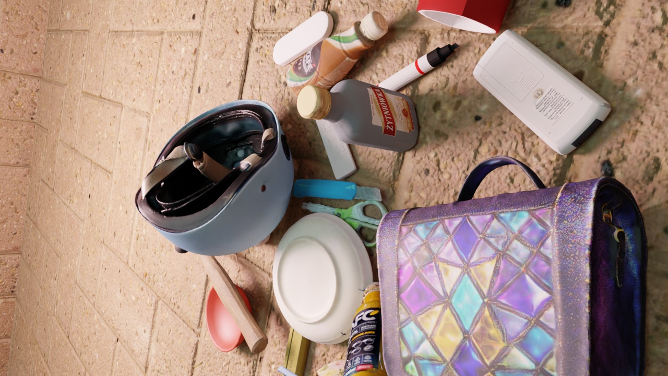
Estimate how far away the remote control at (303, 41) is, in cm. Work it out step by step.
Opposite edges: (273, 59), (332, 18)
Physical size across the view ≈ 11.4 cm
Size in the image = √((332 − 273)² + (59 − 18)²) = 72 px
Focal length ≈ 480 px
Distance from the camera = focal length × physical size / size in the image = 480 × 11.4 / 72 = 76.0 cm
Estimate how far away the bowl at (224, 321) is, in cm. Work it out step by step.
Opposite edges: (235, 285), (235, 348)
Physical size across the view ≈ 10.9 cm
Size in the image = 348 − 285 = 63 px
Distance from the camera = focal length × physical size / size in the image = 480 × 10.9 / 63 = 83.0 cm
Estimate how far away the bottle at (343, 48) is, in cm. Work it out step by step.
Opposite edges: (290, 89), (385, 19)
Physical size across the view ≈ 16.2 cm
Size in the image = √((385 − 290)² + (89 − 19)²) = 118 px
Distance from the camera = focal length × physical size / size in the image = 480 × 16.2 / 118 = 65.9 cm
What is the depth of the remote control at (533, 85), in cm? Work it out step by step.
Opposite edges: (486, 50), (591, 134)
Physical size across the view ≈ 13.2 cm
Size in the image = √((591 − 486)² + (134 − 50)²) = 134 px
Distance from the camera = focal length × physical size / size in the image = 480 × 13.2 / 134 = 47.3 cm
